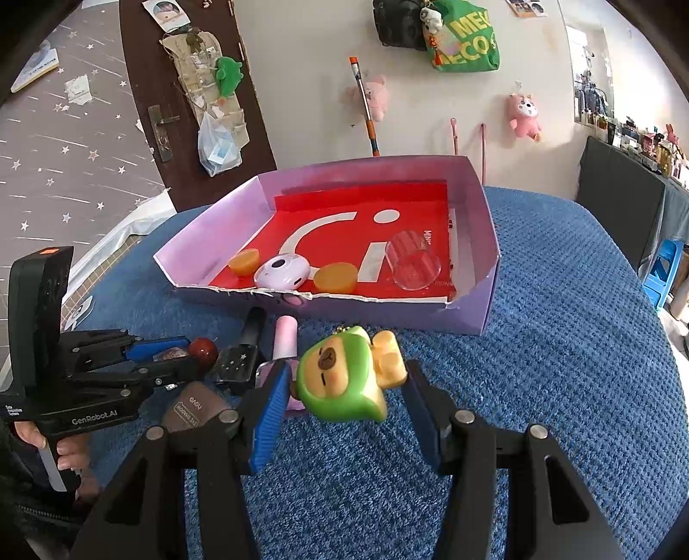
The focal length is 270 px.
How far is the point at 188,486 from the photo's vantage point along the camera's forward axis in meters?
0.119

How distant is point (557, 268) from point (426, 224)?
0.503 feet

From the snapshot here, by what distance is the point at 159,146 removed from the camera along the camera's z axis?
70.6cm

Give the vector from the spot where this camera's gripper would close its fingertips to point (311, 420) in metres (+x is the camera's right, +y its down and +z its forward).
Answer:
(-0.022, 0.038, 0.021)

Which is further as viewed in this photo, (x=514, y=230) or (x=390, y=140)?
(x=390, y=140)

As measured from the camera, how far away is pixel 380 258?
255 mm

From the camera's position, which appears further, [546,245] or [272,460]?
[546,245]

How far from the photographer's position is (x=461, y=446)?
60 millimetres

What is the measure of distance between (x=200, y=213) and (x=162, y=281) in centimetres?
28.6

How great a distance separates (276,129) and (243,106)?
10.50 inches

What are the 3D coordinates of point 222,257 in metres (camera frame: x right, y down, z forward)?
(-0.165, -0.056, 0.325)

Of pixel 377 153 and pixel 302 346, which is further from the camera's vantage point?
pixel 377 153

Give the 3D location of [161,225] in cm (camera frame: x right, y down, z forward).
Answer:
(-51.6, -20.7, 59.1)

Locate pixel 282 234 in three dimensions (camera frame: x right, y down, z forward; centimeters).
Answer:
(-8.3, -8.6, 33.7)

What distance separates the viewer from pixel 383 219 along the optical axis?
1.016 ft

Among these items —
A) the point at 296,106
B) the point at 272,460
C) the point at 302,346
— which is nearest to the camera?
the point at 272,460

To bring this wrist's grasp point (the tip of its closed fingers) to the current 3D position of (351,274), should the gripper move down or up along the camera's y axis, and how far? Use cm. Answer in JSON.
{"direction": "up", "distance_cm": 5.7}

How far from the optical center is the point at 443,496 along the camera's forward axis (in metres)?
0.100

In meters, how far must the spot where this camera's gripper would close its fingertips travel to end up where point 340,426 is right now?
0.042

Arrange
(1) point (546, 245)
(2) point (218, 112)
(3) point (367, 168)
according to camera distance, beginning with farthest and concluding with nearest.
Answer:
1. (2) point (218, 112)
2. (3) point (367, 168)
3. (1) point (546, 245)

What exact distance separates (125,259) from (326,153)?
3.992 feet

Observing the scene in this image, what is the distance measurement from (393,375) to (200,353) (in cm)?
15.6

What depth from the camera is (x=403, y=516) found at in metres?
0.098

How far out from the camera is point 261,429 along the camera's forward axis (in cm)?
7.1

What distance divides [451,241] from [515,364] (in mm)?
147

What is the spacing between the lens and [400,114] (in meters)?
1.067

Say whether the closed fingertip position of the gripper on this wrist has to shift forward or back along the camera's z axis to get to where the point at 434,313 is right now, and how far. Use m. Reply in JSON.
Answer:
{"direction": "forward", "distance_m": 0.029}
